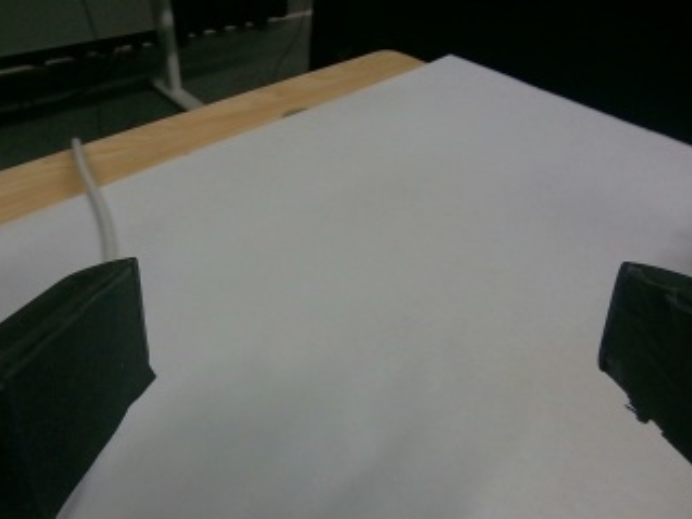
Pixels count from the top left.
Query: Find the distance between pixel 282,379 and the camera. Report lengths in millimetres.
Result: 242 millimetres
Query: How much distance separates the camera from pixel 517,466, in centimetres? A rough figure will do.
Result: 22 centimetres
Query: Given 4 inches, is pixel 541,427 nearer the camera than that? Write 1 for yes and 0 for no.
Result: 0
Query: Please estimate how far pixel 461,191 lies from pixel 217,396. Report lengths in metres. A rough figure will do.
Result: 0.26 metres
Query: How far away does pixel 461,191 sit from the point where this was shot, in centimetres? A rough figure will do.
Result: 39 centimetres
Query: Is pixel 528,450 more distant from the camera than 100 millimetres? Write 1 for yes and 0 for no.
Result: 1
